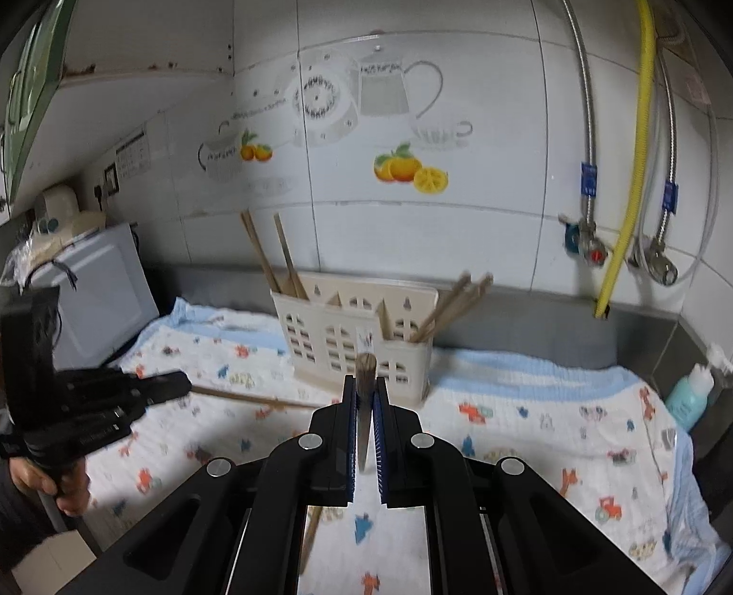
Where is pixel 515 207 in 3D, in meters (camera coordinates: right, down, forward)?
(0.197, -0.121, 0.343)

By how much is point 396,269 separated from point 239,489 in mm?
401

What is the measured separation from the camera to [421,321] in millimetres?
350

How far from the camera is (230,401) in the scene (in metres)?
0.374

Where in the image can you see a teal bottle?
[690, 396]

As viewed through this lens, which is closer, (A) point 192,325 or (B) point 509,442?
(B) point 509,442

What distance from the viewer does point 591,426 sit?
0.279 meters

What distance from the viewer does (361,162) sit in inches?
14.92

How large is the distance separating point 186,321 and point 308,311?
41.2 centimetres

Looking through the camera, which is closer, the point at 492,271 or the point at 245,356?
the point at 492,271

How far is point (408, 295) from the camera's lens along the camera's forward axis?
342mm

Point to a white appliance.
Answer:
(104,301)

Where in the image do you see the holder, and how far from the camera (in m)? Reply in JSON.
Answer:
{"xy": [356, 334], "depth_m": 0.318}

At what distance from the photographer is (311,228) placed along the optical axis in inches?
17.82

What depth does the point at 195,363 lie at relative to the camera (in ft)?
1.471

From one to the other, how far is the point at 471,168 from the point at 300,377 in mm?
377

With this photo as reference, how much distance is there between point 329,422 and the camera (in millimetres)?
91

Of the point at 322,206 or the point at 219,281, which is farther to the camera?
the point at 219,281

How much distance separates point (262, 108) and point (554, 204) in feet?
1.470

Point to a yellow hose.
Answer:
(638, 178)

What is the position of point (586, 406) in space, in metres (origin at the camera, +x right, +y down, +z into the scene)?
(0.315, 0.151, 0.311)
